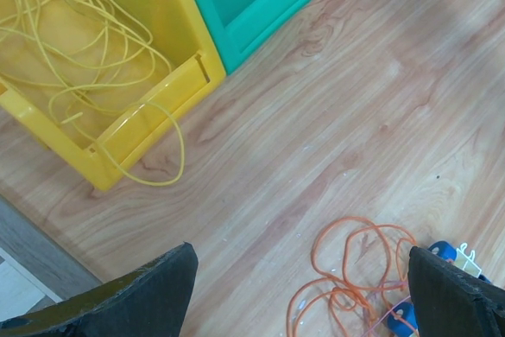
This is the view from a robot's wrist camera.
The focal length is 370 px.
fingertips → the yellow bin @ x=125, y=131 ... 15 centimetres.
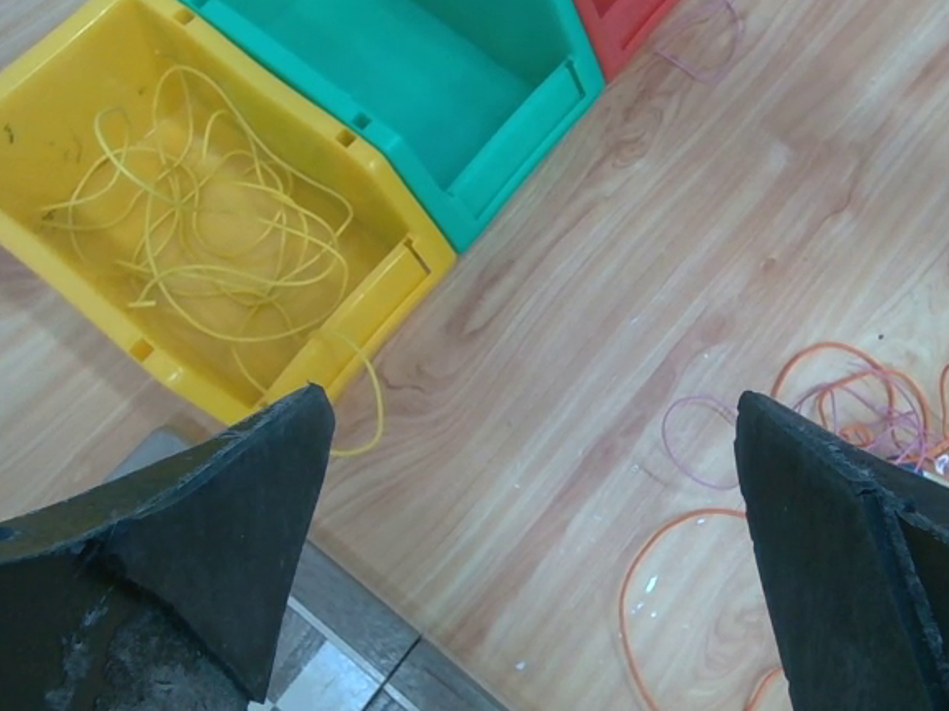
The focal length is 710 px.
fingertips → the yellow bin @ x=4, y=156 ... 28 centimetres.
